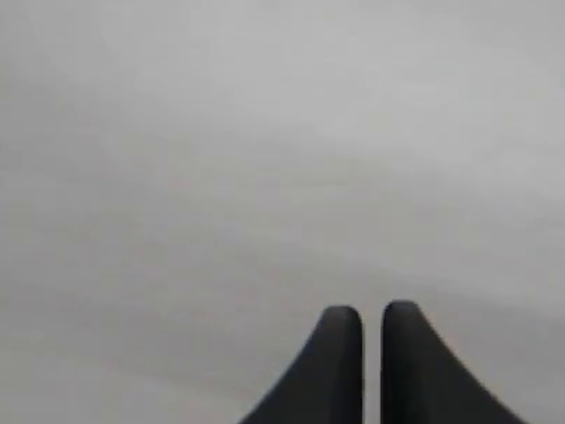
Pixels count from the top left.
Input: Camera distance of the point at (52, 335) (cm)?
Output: about 32 centimeters
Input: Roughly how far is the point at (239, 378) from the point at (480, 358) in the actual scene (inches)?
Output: about 4 inches
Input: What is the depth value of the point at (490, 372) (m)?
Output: about 0.30 meters
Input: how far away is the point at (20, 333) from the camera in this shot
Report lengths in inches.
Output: about 13 inches
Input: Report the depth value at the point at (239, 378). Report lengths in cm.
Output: about 31 centimeters
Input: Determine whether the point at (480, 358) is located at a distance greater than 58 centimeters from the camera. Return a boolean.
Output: false
